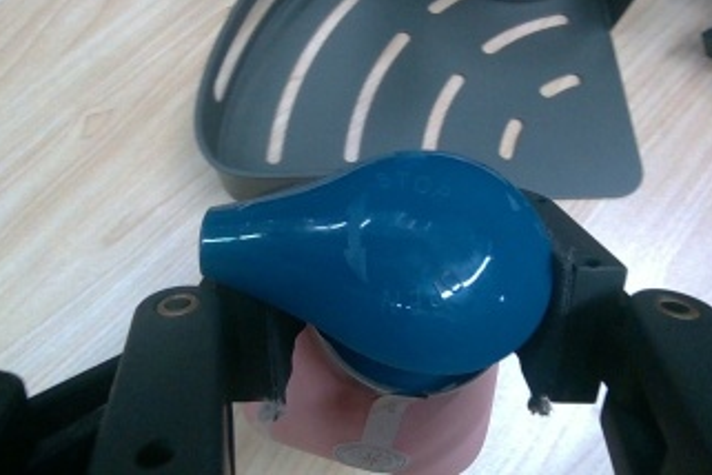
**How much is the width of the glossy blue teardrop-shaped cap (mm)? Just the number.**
46

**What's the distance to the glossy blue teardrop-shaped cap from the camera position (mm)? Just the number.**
76

